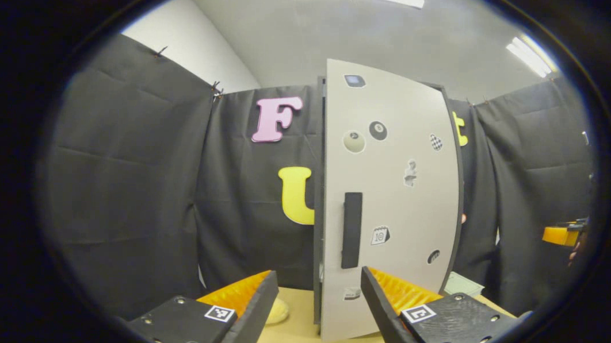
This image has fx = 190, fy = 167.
From the lens, point (272, 131) is about 100.0 centimeters away.
From the lens, point (172, 161) is about 83.1 centimeters away.
From the lens, point (237, 297) is about 9.0 centimeters away.
From the lens, point (180, 142) is about 89.1 centimeters away.
From the lens, point (296, 183) is about 89.7 centimeters away.
